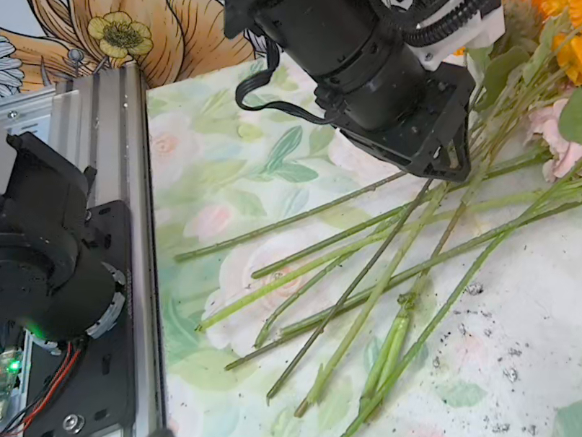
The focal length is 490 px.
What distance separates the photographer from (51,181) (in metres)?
0.367

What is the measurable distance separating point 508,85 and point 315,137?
206 millimetres

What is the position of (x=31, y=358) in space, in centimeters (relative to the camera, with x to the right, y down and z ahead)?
(-18.7, 9.7, 44.4)

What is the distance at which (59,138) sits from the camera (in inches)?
23.59

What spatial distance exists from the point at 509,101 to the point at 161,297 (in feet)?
1.145

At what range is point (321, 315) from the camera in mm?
399

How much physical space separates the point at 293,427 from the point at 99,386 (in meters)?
0.147

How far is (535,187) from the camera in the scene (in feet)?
1.376

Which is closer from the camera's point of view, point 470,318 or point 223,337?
point 470,318

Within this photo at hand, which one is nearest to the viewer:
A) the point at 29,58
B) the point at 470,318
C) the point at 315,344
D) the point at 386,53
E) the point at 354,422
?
the point at 386,53

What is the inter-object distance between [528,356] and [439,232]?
0.407 ft

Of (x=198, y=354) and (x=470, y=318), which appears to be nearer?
(x=470, y=318)

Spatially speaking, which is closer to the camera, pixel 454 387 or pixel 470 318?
pixel 454 387

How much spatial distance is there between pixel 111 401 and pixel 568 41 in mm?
468

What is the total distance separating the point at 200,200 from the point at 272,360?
0.573 feet

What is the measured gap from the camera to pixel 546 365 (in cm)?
33.5

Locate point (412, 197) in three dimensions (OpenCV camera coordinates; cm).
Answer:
(11.5, -1.7, 44.7)

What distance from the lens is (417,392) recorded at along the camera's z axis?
354mm

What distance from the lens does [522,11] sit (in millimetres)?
466

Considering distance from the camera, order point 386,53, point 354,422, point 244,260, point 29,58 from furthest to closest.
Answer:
point 29,58 > point 244,260 > point 354,422 > point 386,53

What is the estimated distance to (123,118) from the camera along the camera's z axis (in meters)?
0.599

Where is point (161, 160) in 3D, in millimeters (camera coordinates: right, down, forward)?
(-125, -57, 549)

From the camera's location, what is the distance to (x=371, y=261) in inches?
15.45
